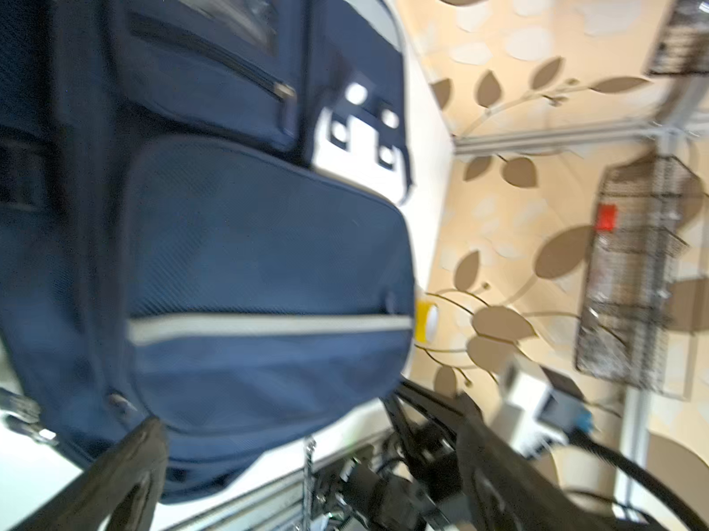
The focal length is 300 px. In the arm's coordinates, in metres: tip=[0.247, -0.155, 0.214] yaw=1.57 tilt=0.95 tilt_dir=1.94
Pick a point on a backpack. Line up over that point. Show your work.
Backpack: at (192, 282)
Where the gripper would land: (165, 349)
Error right in the image ≈ 0.018 m
Error up in the image ≈ 0.029 m
Image right, in the arm's axes = (cos(yaw), sin(yaw)) = (cos(1.57), sin(1.57)) = (0.001, 1.000)
Image up, in the arm's axes = (-sin(yaw), cos(yaw)) = (-1.000, 0.001)
Move = error right × image right + error up × image up = 0.018 × (0.001, 1.000) + 0.029 × (-1.000, 0.001) = (-0.029, 0.018) m
Goal = tip + move = (0.247, -0.155) + (-0.029, 0.018) = (0.218, -0.137) m
Length of the move = √((-0.029)² + 0.018²) = 0.034 m
Lined up before moving (within 0.02 m)? 0.034 ≥ 0.02, so no
